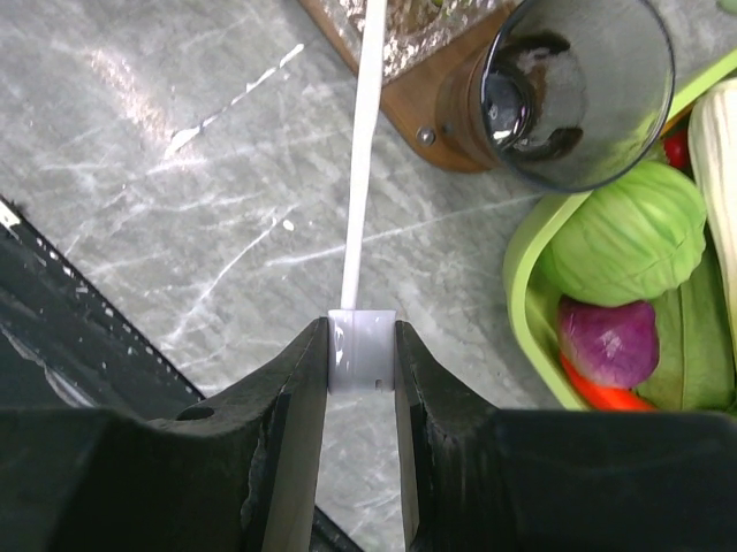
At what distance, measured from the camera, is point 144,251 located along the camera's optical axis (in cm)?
31.0

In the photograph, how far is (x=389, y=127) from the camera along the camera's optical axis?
0.307 m

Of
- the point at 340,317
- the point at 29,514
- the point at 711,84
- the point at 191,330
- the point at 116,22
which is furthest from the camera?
the point at 191,330

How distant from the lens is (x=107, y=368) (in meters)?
0.328

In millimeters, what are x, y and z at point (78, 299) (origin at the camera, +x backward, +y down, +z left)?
(-313, 18, 208)

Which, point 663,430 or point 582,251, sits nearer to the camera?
point 663,430

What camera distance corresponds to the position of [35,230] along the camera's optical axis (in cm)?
29.8

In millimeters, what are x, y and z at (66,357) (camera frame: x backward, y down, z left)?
(-322, 60, 223)

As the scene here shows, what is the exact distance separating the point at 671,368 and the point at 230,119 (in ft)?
1.195

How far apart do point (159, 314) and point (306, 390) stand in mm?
265

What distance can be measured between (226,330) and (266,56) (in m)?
0.190

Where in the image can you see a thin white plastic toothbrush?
[359, 173]

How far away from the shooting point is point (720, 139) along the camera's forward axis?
24.4 cm

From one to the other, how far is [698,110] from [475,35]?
0.134 m

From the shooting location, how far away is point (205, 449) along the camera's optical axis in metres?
0.045

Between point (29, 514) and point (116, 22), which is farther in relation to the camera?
point (116, 22)

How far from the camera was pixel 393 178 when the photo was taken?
1.039ft

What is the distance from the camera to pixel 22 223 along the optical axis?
296 millimetres
